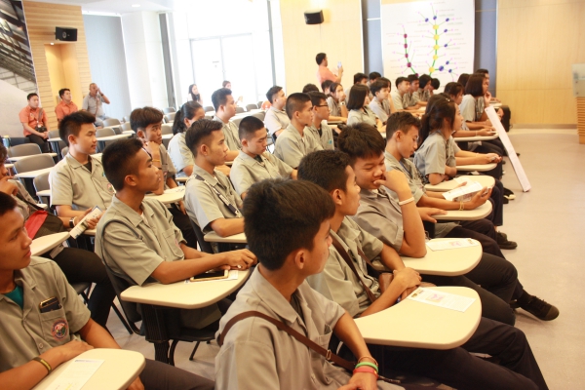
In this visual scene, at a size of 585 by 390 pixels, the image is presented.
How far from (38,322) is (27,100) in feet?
29.3

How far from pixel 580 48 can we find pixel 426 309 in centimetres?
982

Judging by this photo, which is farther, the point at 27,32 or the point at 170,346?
the point at 27,32

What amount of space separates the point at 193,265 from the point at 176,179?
7.88 ft

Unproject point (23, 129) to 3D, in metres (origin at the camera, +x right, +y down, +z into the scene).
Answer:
(-4.96, -1.22, 8.72)

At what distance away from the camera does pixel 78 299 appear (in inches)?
66.8

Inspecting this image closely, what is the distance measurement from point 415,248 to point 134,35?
1304cm

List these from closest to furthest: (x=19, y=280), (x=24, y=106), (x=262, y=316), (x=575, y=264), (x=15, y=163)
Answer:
(x=262, y=316) < (x=19, y=280) < (x=575, y=264) < (x=15, y=163) < (x=24, y=106)

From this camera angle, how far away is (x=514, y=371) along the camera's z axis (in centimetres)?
177

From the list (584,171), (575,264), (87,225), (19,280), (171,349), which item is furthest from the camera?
(584,171)

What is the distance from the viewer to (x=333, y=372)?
1.45m

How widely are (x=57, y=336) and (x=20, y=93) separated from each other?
952 centimetres

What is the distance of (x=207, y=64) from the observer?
14.3 meters

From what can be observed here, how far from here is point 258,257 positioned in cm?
130

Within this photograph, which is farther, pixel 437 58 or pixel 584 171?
pixel 437 58

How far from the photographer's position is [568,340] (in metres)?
2.58

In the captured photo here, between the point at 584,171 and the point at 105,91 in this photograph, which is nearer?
the point at 584,171

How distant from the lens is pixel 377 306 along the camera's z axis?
5.77 feet

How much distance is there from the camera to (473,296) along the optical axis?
1.70 m

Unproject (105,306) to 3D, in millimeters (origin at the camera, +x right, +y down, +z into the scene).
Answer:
(-1042, 623, 2633)

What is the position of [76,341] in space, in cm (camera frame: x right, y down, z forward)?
(-70, 48, 154)

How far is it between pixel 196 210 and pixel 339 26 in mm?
9480

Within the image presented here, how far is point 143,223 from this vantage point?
6.99 ft
